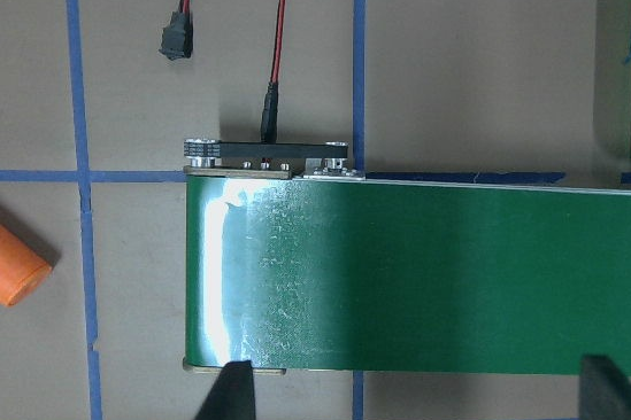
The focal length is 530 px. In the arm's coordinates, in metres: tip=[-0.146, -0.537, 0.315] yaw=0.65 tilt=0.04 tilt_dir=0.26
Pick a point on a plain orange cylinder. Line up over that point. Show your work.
Plain orange cylinder: at (24, 269)
Going straight down, the gripper lands at: (374, 214)
Offset right in the picture ~ -0.296 m
Offset up in the picture ~ -0.050 m
Picture right, in the arm's axes = (cos(yaw), sin(yaw)) = (cos(0.65), sin(0.65)) = (0.796, 0.605)
Picture up, in the arm's axes = (-sin(yaw), cos(yaw)) = (-0.605, 0.796)
Move = offset right * picture right + offset up * picture up = -0.296 * (0.796, 0.605) + (-0.050) * (-0.605, 0.796) = (-0.205, -0.219) m
Target = tip + move = (-0.146, -0.537) + (-0.205, -0.219) = (-0.351, -0.756) m
Length of the move = sqrt((-0.205)**2 + (-0.219)**2) = 0.300 m
Lined up before moving (within 0.02 m)? 0.300 >= 0.02, so no
